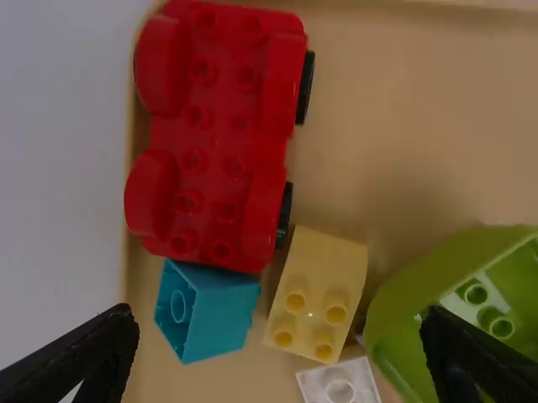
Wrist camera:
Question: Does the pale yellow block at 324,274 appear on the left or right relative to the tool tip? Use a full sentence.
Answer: To grasp the pale yellow block at 324,274, the jaws have to slide right.

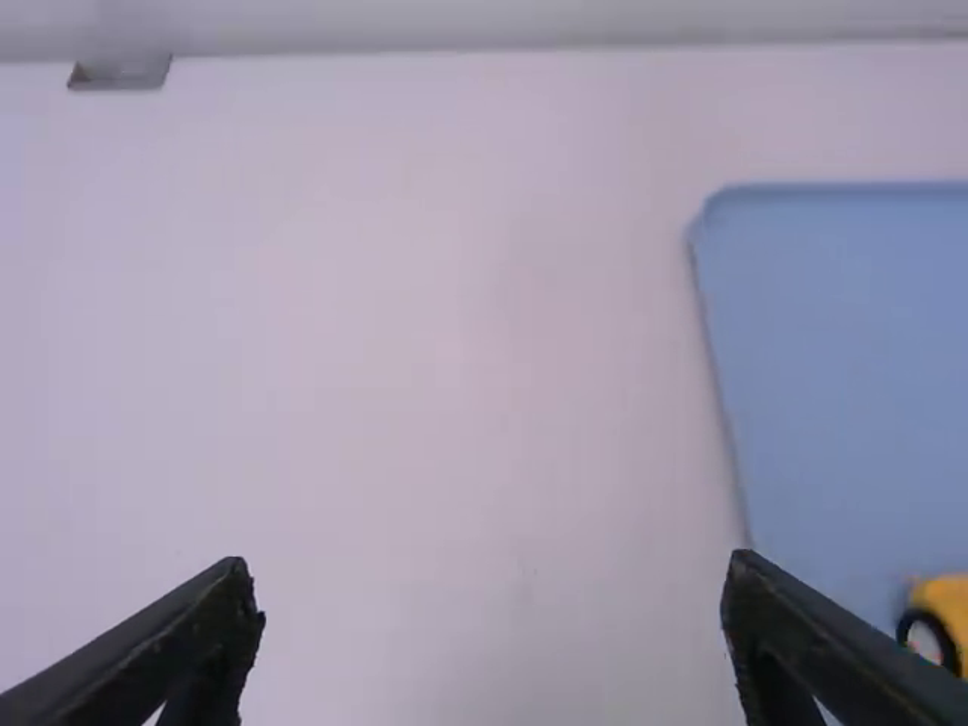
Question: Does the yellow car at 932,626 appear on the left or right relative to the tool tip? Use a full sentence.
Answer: To grasp the yellow car at 932,626, the jaws have to slide right.

